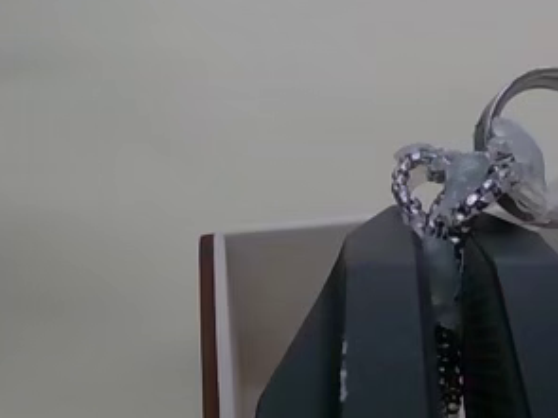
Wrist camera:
depth margin the spot at pixel 284,271 over the spot at pixel 420,165:
0.110 metres
the spot at pixel 411,174 distance to camera:
0.092 metres
distance between the spot at pixel 420,165 and the spot at pixel 358,233:
0.012 metres
farther object (the spot at pixel 261,256 | the spot at pixel 428,239):
the spot at pixel 261,256
straight-line distance the spot at pixel 428,239 to the spot at pixel 284,271:
0.113 metres
the spot at pixel 524,182 z-depth:
0.085 metres
the spot at pixel 358,233 distance from viewpoint:
0.088 metres
